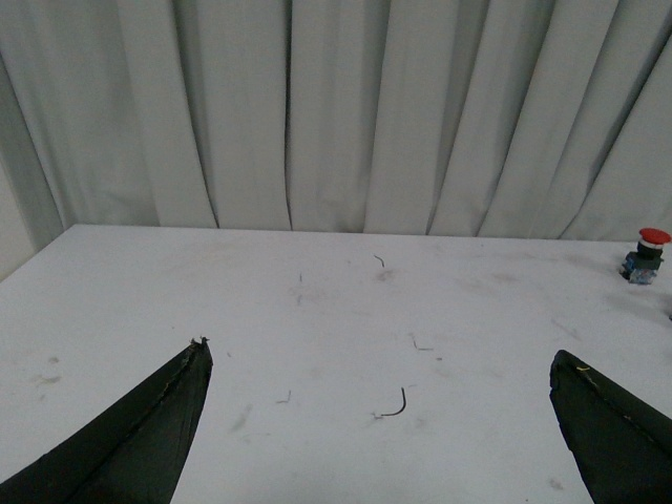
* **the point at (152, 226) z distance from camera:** 71 cm
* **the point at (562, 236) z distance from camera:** 71 cm
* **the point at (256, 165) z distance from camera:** 62 cm
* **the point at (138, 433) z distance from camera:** 7 cm
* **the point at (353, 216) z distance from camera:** 69 cm
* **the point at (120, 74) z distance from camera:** 56 cm
